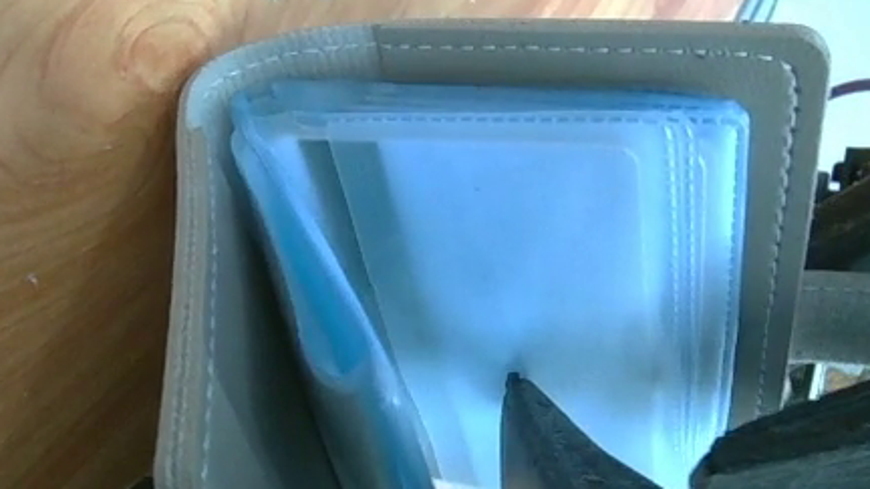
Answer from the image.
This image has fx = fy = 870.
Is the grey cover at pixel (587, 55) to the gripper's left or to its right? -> right
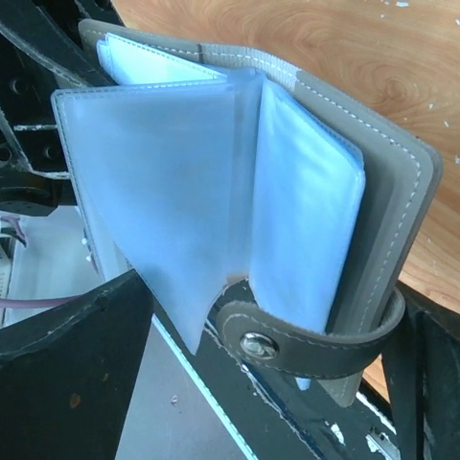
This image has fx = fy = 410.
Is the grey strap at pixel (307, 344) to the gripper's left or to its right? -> right
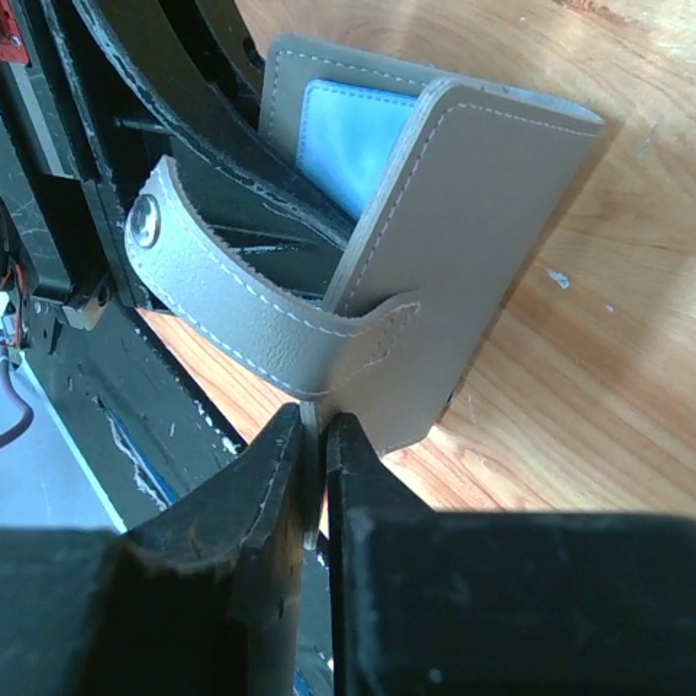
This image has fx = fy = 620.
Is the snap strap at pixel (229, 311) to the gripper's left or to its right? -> left
